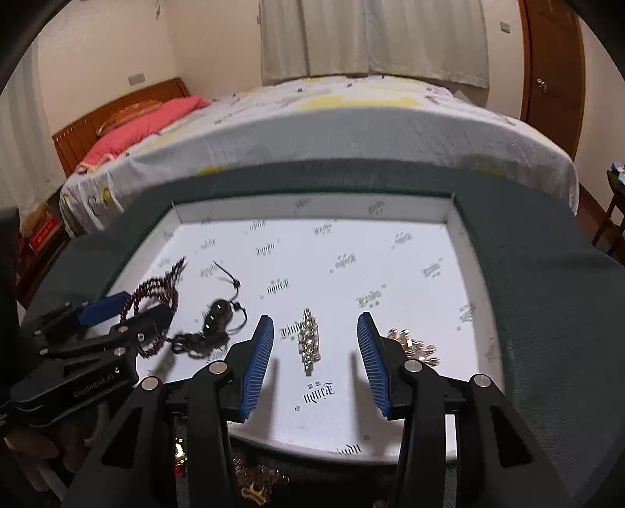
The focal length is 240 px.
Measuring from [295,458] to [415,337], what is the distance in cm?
10.9

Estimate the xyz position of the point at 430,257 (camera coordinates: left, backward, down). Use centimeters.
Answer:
(-9.8, -18.9, -0.4)

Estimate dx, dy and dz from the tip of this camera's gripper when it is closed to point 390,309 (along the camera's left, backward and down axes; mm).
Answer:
(-52, -33, -3)

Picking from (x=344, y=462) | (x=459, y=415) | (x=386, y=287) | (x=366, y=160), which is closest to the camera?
(x=459, y=415)

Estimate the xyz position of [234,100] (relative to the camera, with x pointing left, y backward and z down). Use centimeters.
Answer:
(44.5, -103.1, -88.2)

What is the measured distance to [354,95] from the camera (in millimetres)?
489

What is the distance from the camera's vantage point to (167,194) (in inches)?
16.72

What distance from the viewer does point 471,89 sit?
3.658 feet

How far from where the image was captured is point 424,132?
1.105 feet

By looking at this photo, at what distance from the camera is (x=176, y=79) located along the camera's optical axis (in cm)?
139.7

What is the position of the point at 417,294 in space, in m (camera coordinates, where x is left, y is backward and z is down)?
(-0.076, -0.167, 0.024)

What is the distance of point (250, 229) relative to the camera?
0.815 ft

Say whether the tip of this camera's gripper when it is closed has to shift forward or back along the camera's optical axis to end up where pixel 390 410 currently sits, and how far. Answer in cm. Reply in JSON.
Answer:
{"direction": "back", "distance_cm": 6.7}

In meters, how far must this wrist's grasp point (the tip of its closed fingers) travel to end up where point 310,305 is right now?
0.05

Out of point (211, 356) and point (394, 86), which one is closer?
point (211, 356)

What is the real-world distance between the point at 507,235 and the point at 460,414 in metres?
0.23

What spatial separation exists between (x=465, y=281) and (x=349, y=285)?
9.5 centimetres

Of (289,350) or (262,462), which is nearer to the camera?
(262,462)

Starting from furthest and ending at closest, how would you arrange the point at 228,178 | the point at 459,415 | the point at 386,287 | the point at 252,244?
the point at 228,178, the point at 252,244, the point at 386,287, the point at 459,415

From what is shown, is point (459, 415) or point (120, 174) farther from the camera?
point (120, 174)

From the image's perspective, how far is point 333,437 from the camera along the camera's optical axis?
109mm

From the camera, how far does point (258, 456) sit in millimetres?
104

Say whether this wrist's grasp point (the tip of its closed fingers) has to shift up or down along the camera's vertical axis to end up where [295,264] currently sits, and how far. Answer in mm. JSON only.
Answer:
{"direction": "up", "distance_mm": 34}

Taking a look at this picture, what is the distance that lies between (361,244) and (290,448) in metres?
0.17

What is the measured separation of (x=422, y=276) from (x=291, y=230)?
0.434 ft

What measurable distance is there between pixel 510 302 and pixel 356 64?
1.73 m

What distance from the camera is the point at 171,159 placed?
19.18 inches
